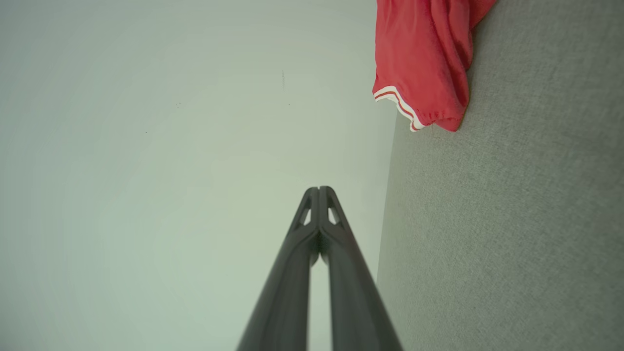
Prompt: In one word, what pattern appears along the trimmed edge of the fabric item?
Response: Stripes

Prompt: For this photo, is the spot at (209,26) or the spot at (455,13) closer to the camera? Tell me briefly.
Response: Pretty sure it's the spot at (455,13).

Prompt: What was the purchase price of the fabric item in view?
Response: The purchase price cannot be determined from the photo.

Prompt: Depth of the spot at (318,114) from the viewer? Tell me briefly.
Response: 56.9 centimetres or so.

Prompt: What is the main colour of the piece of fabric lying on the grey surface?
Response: Red

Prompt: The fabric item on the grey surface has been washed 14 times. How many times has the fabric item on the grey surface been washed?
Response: 14 times

Prompt: How far away from the viewer does the garment at (424,59) sit? Tell me briefly.
Response: It's roughly 21.4 centimetres from the lens.

